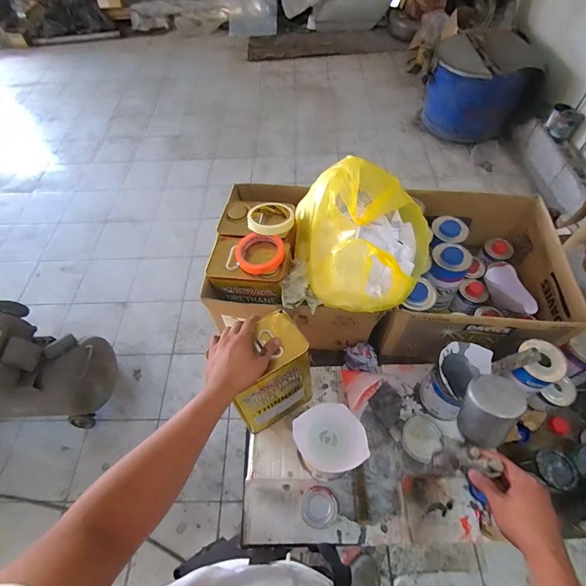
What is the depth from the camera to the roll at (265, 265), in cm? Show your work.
Opposite edges: (234, 253), (285, 253)
True size parallel to the image plane ≈ 10.4 cm
Size in the image = 285 − 234 = 51 px
Focal length ≈ 340 px
Distance from the camera = focal length × true size ÷ size in the image = 340 × 10.4 ÷ 51 = 69.3 cm
